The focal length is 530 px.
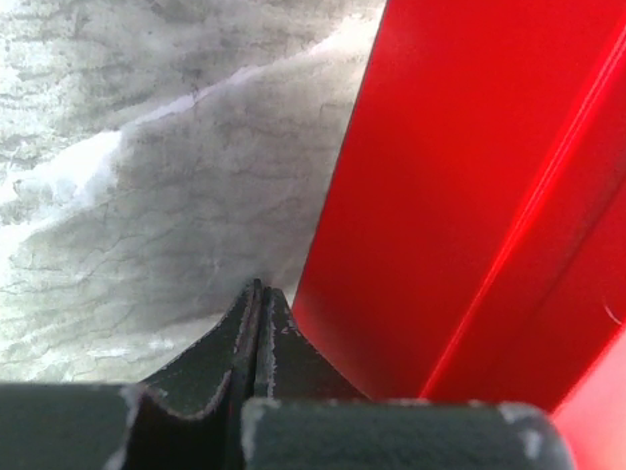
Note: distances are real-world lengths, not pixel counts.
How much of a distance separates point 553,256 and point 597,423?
0.040 meters

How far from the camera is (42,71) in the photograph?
0.303 ft

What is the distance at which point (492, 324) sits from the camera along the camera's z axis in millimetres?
94

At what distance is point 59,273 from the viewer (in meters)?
0.120

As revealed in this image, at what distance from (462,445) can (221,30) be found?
0.092m

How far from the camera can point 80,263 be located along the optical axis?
0.121 m

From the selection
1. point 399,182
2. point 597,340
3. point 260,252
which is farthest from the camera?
point 260,252

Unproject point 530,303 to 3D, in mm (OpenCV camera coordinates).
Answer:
(35, 11, 87)

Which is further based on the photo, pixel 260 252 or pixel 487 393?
pixel 260 252

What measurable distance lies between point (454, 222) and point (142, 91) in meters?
0.066

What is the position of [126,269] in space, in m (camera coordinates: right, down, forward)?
(-0.046, 0.009, 0.127)

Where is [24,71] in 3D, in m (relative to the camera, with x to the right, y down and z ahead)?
(-0.052, -0.030, 0.091)

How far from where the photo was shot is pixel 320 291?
146 millimetres

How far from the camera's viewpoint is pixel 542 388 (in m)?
0.087

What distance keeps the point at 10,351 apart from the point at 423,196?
107 mm

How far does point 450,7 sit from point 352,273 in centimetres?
6.4

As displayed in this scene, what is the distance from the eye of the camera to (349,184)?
0.129 meters

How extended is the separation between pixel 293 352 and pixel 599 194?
0.055m

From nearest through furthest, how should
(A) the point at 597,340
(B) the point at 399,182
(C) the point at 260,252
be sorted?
(A) the point at 597,340 < (B) the point at 399,182 < (C) the point at 260,252

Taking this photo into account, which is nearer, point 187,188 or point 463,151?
point 463,151

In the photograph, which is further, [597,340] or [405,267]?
[405,267]

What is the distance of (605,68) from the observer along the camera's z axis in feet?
0.235

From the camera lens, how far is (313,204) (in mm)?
140
